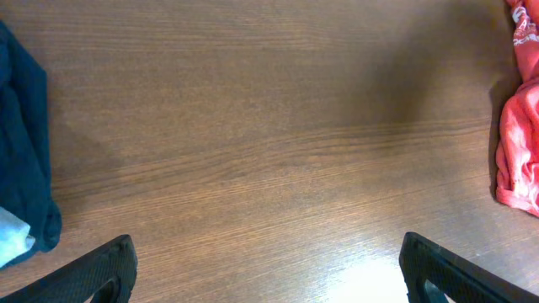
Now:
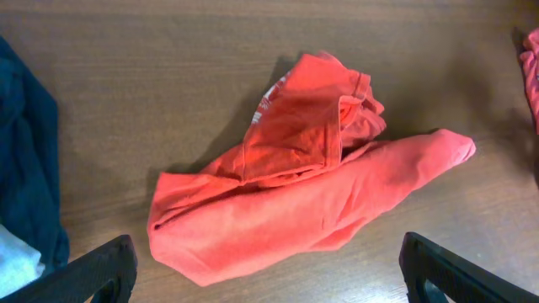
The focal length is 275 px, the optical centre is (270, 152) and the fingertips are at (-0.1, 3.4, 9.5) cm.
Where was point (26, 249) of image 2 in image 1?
[14, 221]
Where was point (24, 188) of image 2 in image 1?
[12, 161]
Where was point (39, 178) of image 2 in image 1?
[28, 150]
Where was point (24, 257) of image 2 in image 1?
[12, 230]
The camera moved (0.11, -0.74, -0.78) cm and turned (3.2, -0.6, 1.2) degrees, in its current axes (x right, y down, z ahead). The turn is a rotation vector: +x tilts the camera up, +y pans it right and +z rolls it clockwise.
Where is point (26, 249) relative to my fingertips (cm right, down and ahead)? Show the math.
Same point in image 1: (14, 221)
Lens distortion: small
Without the rotation = (14, 221) rotated by (-3.2, 0.6, -1.2) degrees = (17, 242)
Parallax in x = 17 - 26 = -9 px, too small to triangulate
Depth by eye: about 19.0 cm
Right of the camera: about -17.1 cm
Down from the camera: about 6.8 cm
Offset = (right, down, depth) - fingertips = (-17.1, 6.8, 19.0) - (-0.1, 3.4, 9.5) = (-17.0, 3.4, 9.5) cm
Between the fingers? no
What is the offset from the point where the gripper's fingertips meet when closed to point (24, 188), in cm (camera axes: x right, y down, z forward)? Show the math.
Same point in image 1: (12, 161)
Lens distortion: small
Without the rotation = (12, 161) rotated by (-3.2, 0.6, -1.2) degrees = (17, 182)
Parallax in x = 17 - 24 = -7 px, too small to triangulate
Depth by eye: about 23.5 cm
Right of the camera: about -21.3 cm
Down from the camera: about 3.1 cm
Offset = (right, down, depth) - fingertips = (-21.3, 3.1, 23.5) - (-0.1, 3.4, 9.5) = (-21.2, -0.3, 14.0) cm
Between the fingers? no
